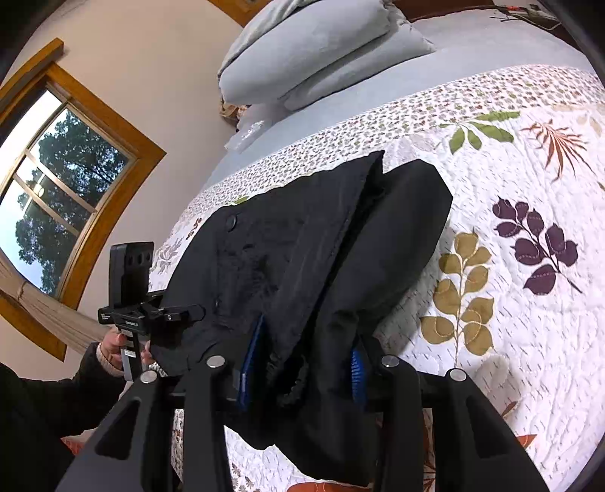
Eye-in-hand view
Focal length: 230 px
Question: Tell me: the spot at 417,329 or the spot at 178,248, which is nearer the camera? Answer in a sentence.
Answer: The spot at 417,329 is closest.

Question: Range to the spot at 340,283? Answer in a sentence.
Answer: The spot at 340,283 sits about 0.108 metres away.

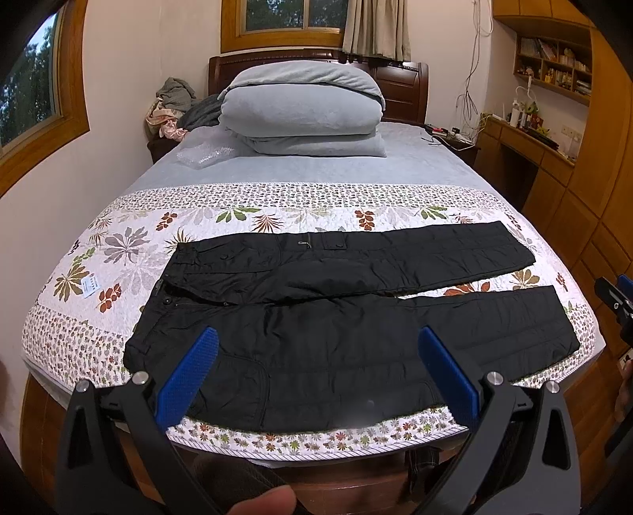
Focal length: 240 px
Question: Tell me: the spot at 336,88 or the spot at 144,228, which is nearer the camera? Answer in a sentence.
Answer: The spot at 144,228 is closest.

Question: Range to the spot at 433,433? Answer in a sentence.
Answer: The spot at 433,433 sits about 0.256 metres away.

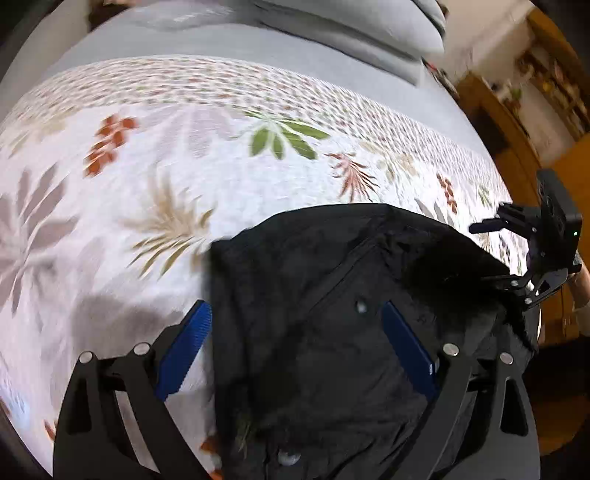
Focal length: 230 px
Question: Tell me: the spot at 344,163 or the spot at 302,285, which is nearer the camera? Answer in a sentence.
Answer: The spot at 302,285 is closest.

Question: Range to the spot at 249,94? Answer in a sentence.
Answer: The spot at 249,94 sits about 0.283 metres away.

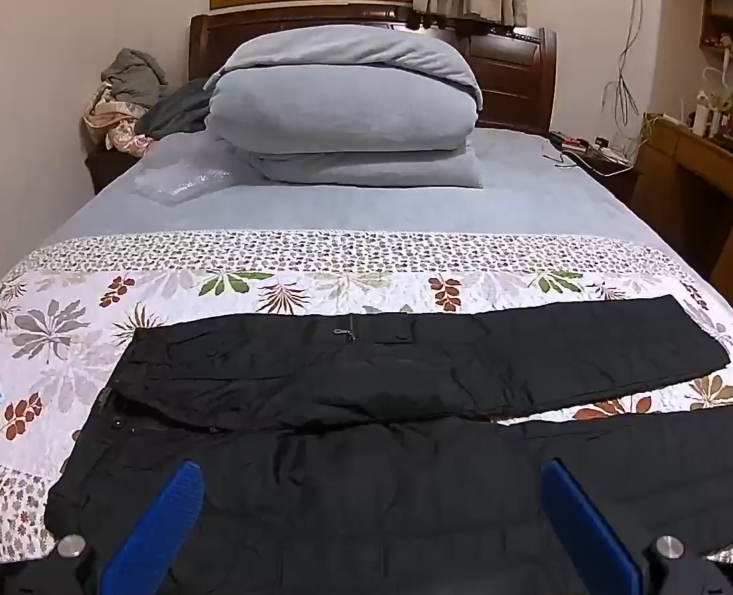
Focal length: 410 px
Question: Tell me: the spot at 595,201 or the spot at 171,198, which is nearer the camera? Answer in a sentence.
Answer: The spot at 171,198 is closest.

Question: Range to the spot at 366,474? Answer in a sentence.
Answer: The spot at 366,474 sits about 0.348 metres away.

